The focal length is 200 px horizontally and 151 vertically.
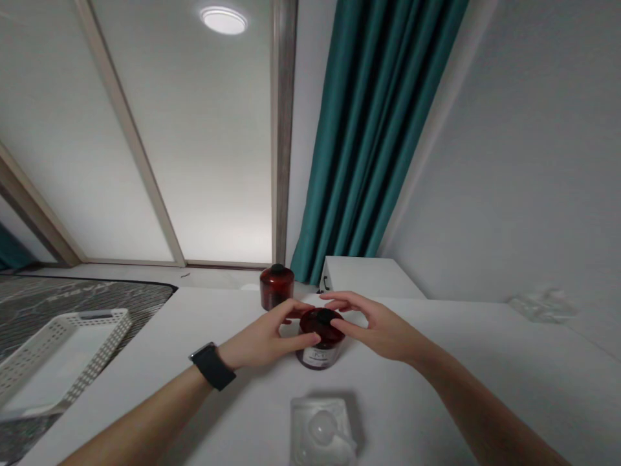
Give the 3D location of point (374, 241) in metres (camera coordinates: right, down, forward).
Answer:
(0.376, 0.072, 1.231)

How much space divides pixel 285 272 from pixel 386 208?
856mm

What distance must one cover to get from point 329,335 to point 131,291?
820mm

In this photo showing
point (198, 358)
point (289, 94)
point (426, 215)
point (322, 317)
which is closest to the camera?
point (198, 358)

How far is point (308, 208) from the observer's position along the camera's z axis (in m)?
1.103

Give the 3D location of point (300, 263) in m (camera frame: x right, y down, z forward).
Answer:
(-0.068, 0.269, 1.357)

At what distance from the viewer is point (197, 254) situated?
67.87 inches

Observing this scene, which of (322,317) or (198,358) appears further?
(322,317)

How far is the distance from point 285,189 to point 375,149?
0.504m

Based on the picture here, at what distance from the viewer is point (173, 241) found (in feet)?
5.035

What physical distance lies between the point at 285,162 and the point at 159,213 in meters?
1.039

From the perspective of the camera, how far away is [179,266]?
1771 mm

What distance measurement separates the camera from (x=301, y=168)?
1063 millimetres

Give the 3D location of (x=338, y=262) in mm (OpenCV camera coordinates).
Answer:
(155, 223, 1172)

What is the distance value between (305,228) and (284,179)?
0.378m

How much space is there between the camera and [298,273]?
1451 mm

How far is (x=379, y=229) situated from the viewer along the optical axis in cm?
118.0

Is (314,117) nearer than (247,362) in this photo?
No

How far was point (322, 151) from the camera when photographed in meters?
0.908

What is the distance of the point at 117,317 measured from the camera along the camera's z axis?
1.823ft

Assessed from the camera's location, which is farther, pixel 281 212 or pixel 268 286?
pixel 281 212

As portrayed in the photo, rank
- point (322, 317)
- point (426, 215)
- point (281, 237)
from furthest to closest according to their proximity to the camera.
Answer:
point (281, 237), point (426, 215), point (322, 317)

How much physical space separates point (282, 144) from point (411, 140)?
566mm
